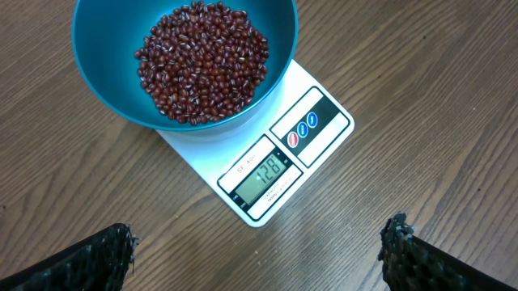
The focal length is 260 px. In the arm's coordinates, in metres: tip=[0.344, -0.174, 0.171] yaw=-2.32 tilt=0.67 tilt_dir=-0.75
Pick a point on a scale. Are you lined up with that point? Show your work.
Scale: pixel (257, 154)
Going straight down, the gripper lands at: (258, 216)
Offset right in the image ≈ -0.002 m
Offset up in the image ≈ 0.060 m
Image right, in the arm's axes = (cos(yaw), sin(yaw)) = (cos(-2.32), sin(-2.32)) = (-0.681, -0.732)
Image up, in the arm's axes = (-sin(yaw), cos(yaw)) = (0.732, -0.681)
Move = offset right × image right + offset up × image up = -0.002 × (-0.681, -0.732) + 0.060 × (0.732, -0.681) = (0.045, -0.039) m
Goal = tip + move = (0.344, -0.174) + (0.045, -0.039) = (0.389, -0.213) m
Distance to move = √(0.045² + (-0.039)²) = 0.060 m
Lined up (within 0.02 m)? 0.060 ≥ 0.02, so no
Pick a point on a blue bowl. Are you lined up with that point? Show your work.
Blue bowl: pixel (112, 23)
Going straight down, the gripper lands at: (258, 216)
Offset right in the image ≈ -0.130 m
Offset up in the image ≈ 0.163 m
Image right, in the arm's axes = (cos(yaw), sin(yaw)) = (cos(-2.32), sin(-2.32)) = (-0.681, -0.732)
Image up, in the arm's axes = (-sin(yaw), cos(yaw)) = (0.732, -0.681)
Move = offset right × image right + offset up × image up = -0.130 × (-0.681, -0.732) + 0.163 × (0.732, -0.681) = (0.208, -0.016) m
Goal = tip + move = (0.344, -0.174) + (0.208, -0.016) = (0.552, -0.190) m
Distance to move = √(0.208² + (-0.016)²) = 0.209 m
Lined up (within 0.02 m)? 0.209 ≥ 0.02, so no
